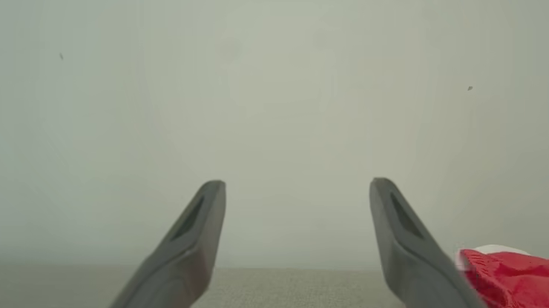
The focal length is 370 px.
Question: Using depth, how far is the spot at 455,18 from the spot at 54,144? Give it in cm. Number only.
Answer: 63.5

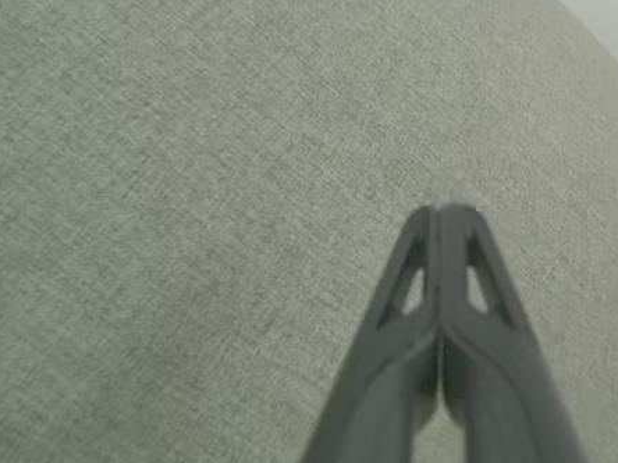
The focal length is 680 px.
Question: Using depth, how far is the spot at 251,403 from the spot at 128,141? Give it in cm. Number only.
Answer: 7.2

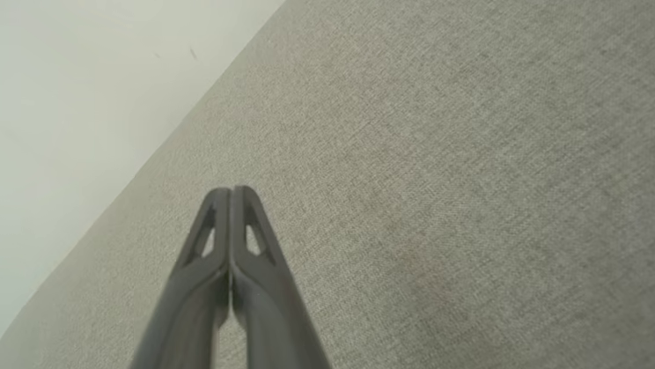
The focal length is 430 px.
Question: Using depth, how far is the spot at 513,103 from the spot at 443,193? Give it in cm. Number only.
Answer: 4.7

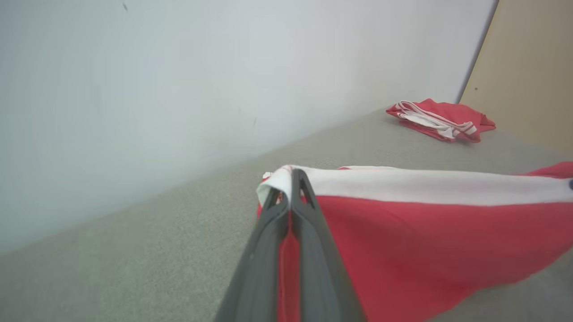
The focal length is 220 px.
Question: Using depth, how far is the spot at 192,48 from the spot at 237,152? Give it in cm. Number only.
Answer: 24.8

